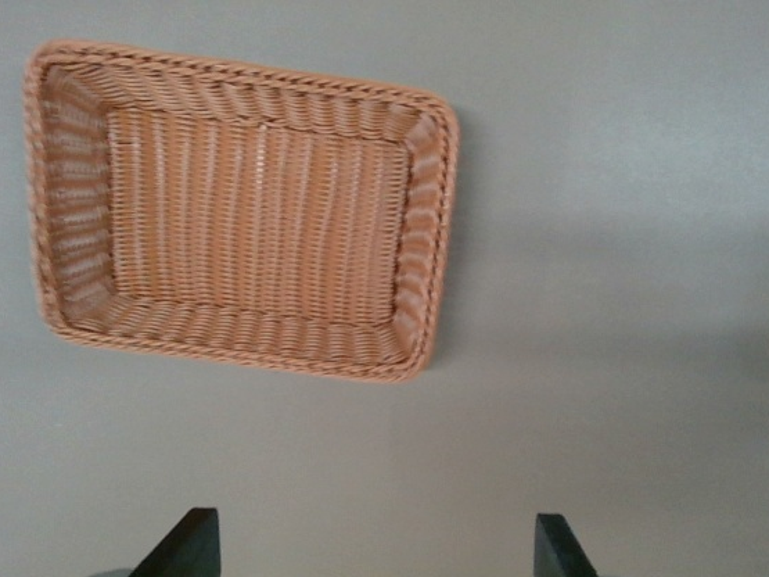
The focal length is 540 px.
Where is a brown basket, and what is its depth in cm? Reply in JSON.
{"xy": [243, 214], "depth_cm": 50.0}
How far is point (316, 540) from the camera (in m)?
0.585
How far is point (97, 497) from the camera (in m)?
0.569
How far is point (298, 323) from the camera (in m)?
0.521
